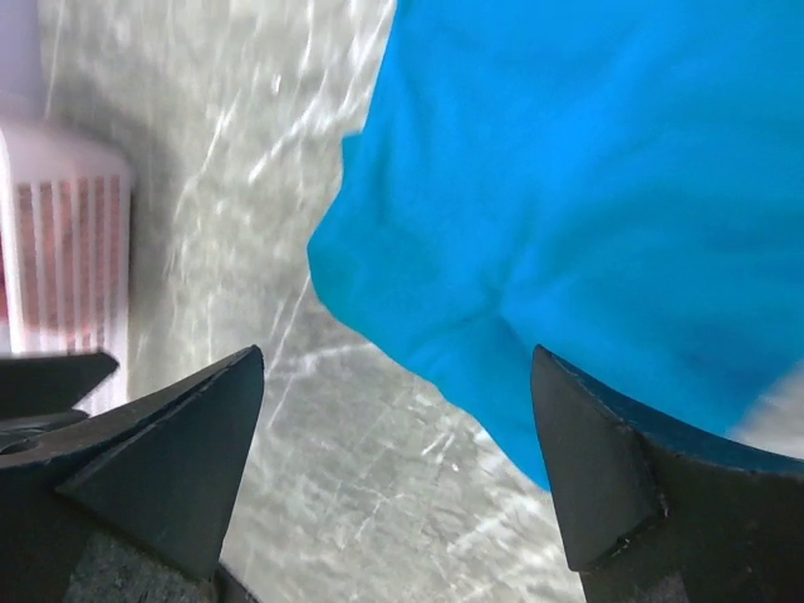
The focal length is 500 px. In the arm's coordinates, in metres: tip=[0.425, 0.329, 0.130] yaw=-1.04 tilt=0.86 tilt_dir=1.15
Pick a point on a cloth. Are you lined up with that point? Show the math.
Cloth: pixel (573, 176)
Spot straight below the gripper: (523, 302)
Error right in the picture ~ 0.020 m
Error up in the picture ~ 0.056 m
Picture right, in the arm's axes = (cos(yaw), sin(yaw)) = (cos(-1.04), sin(-1.04)) = (0.506, -0.862)
Picture up, in the arm's axes = (-sin(yaw), cos(yaw)) = (0.862, 0.506)
Move = error right * picture right + error up * picture up = 0.020 * (0.506, -0.862) + 0.056 * (0.862, 0.506) = (0.058, 0.011) m
Goal = tip + move = (0.425, 0.329) + (0.058, 0.011) = (0.483, 0.340) m
Length of the move = sqrt(0.058**2 + 0.011**2) = 0.059 m
Lined up (within 0.02 m)? 0.059 >= 0.02, so no
